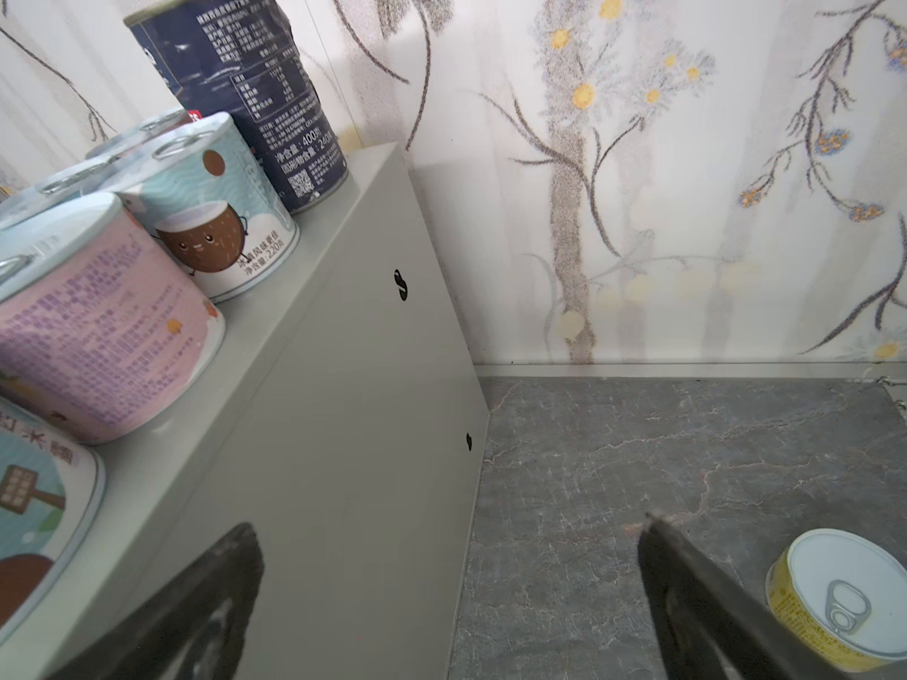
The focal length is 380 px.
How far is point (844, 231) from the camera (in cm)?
37.7
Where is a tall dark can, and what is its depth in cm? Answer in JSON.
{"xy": [221, 50], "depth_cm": 19.1}
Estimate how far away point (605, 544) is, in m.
0.39
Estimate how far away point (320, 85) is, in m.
0.39
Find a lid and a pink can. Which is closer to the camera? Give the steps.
Lid: pixel (863, 598), depth ≈ 27.2 cm
Pink can: pixel (70, 317), depth ≈ 12.4 cm
Depths: 12.4 < 27.2
Answer: pink can
